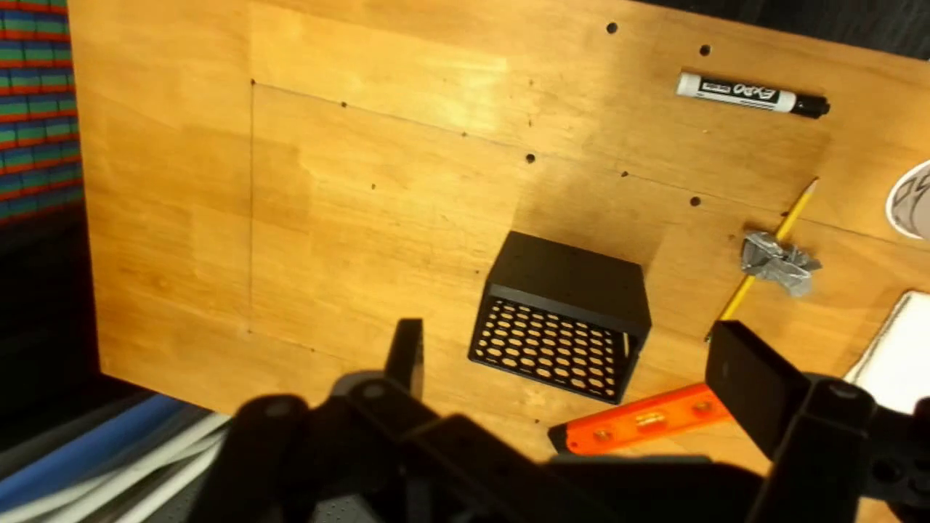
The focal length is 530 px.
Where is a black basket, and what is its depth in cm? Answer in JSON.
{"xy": [547, 342], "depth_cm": 51.2}
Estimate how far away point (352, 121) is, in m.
0.546
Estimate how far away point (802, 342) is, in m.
0.523
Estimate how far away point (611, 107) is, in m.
0.485
